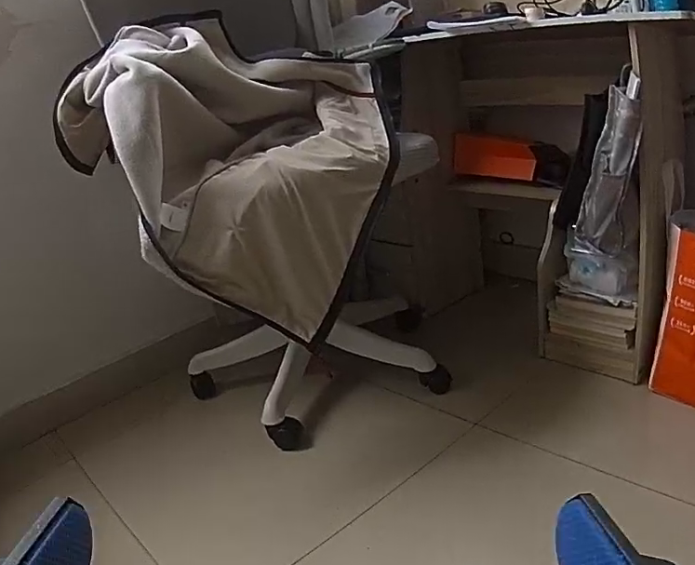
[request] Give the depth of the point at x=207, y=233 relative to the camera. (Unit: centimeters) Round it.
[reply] 83 cm
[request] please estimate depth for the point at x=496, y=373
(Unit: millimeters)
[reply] 1160 mm
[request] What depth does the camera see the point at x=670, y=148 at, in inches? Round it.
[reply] 37 in
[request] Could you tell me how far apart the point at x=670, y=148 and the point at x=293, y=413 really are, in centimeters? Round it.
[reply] 90 cm
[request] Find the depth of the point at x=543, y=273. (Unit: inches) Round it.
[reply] 45 in
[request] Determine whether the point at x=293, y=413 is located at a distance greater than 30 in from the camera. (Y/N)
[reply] Y
